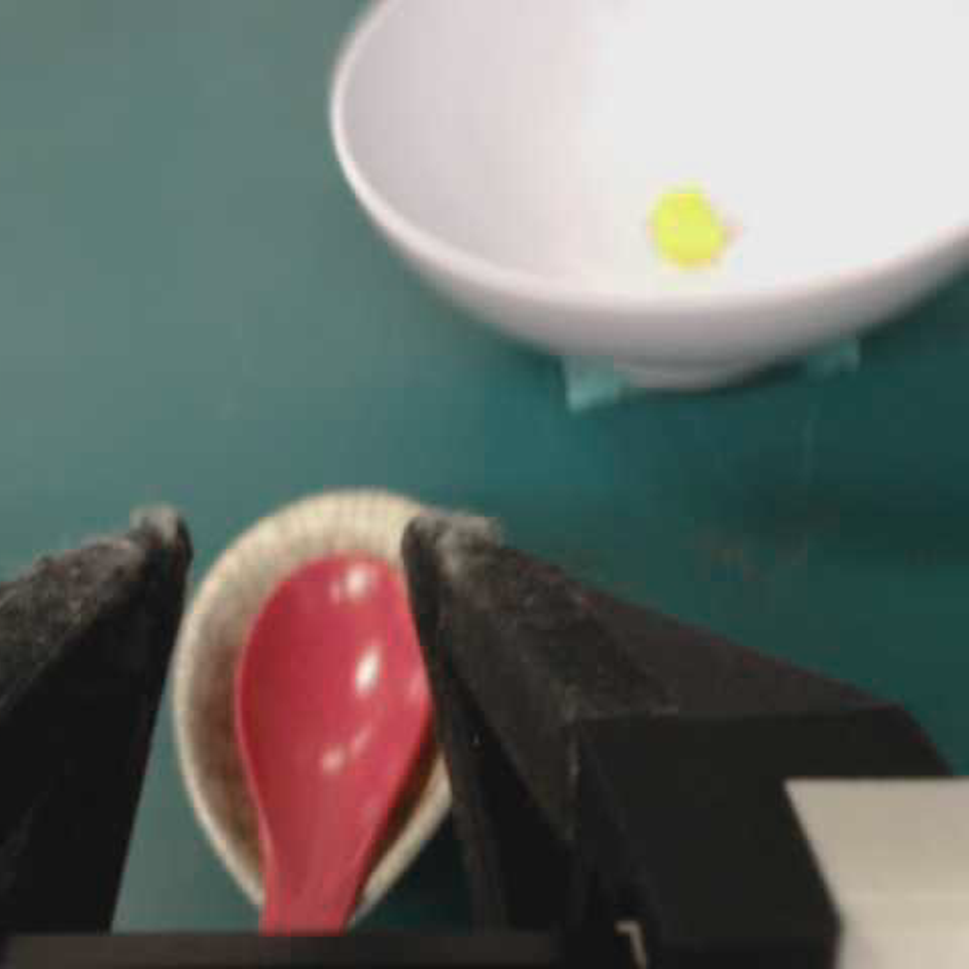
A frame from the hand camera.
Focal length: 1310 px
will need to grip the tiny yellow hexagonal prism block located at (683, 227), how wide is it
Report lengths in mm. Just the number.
16
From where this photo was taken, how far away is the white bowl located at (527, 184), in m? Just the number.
0.339
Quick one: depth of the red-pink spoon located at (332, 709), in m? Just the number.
0.245
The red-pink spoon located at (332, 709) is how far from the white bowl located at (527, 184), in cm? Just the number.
16.2
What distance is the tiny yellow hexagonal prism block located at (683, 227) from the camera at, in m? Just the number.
0.310
